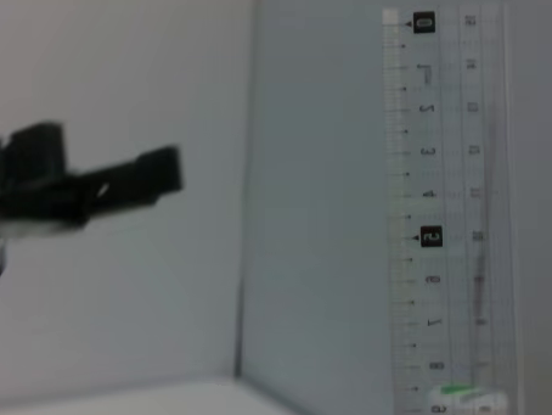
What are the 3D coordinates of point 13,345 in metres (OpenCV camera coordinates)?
(-0.270, 0.142, 0.762)

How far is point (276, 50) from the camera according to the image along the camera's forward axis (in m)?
0.791

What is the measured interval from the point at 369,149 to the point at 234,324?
32.2 cm

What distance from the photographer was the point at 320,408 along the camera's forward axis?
72.3 centimetres

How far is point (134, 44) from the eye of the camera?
806 millimetres

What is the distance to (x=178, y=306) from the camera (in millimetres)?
866

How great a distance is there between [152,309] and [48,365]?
129 millimetres

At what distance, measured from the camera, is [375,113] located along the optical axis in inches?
25.74

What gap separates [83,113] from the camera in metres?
0.781

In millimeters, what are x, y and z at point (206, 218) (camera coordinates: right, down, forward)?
(-83, 13, 876)

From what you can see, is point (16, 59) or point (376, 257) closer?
point (376, 257)

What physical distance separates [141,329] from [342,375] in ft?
0.866

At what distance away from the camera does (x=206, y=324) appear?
0.888 metres

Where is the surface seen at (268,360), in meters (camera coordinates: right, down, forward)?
(-0.009, 0.168, 0.806)

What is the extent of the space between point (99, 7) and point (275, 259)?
32.4cm

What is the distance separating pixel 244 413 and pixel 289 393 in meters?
0.096

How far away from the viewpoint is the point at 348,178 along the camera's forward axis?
0.685 metres

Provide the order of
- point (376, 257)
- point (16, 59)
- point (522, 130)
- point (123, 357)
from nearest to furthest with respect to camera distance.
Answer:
1. point (522, 130)
2. point (376, 257)
3. point (16, 59)
4. point (123, 357)

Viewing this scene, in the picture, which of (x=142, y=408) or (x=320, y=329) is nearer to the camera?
(x=320, y=329)

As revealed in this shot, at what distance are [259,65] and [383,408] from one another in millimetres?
393

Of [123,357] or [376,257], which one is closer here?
[376,257]

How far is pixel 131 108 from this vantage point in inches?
31.94

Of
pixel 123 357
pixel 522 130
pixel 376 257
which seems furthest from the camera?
pixel 123 357
